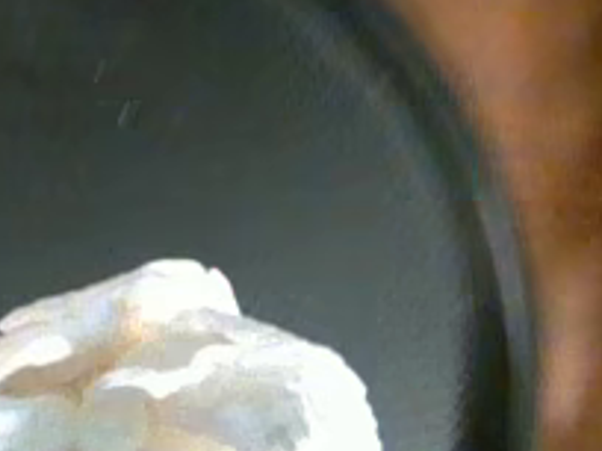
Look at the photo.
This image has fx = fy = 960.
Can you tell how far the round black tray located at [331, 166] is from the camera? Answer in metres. 0.349 m.
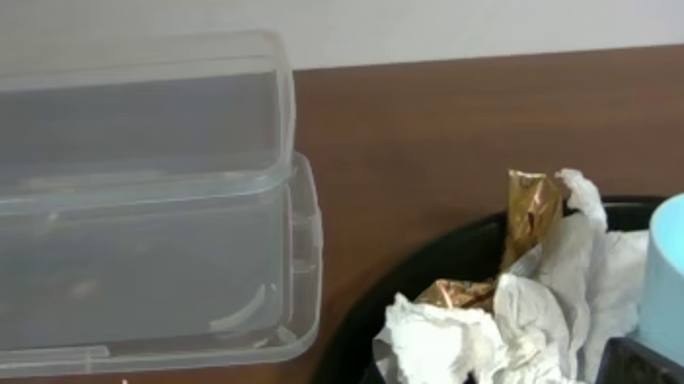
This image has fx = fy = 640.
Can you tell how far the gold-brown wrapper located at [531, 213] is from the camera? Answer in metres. 0.323 m.
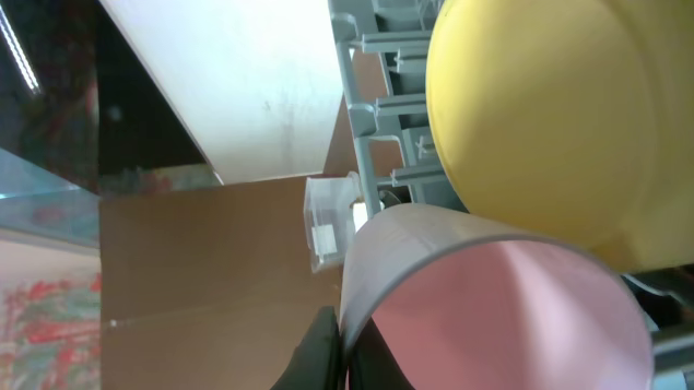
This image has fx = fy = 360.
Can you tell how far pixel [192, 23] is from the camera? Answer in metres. 0.518 m.
